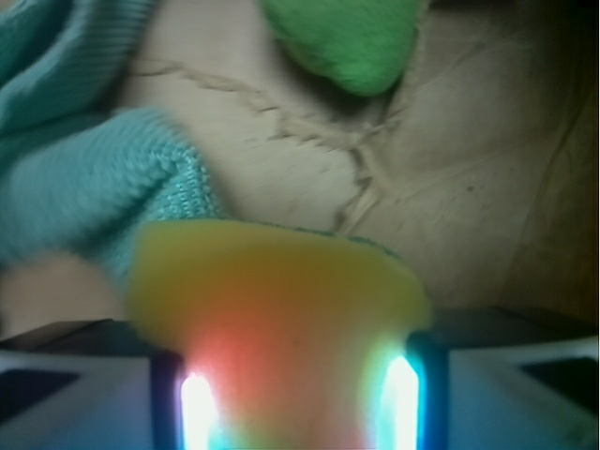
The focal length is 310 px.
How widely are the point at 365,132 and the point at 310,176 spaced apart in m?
0.020

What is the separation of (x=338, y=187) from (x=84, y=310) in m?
0.087

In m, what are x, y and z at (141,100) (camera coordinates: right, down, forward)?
(-0.043, -0.038, 0.090)

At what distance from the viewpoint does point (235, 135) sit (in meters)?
0.091

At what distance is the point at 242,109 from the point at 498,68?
0.070 meters

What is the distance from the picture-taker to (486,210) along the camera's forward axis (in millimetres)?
85

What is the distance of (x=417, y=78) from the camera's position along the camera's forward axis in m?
0.079

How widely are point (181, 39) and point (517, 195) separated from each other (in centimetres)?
10.6

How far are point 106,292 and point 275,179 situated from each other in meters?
0.062

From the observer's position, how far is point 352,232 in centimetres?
9.2

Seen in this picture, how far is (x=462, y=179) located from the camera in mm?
85

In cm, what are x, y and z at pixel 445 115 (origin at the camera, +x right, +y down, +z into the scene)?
(4.3, -3.0, 8.1)

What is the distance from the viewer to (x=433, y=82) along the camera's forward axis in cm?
7.9

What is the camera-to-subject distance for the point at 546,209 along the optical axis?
0.269 ft

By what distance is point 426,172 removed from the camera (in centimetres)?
8.6

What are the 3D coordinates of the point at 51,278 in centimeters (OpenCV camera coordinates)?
(-7.3, 1.5, 9.1)

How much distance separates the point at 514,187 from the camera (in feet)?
0.272
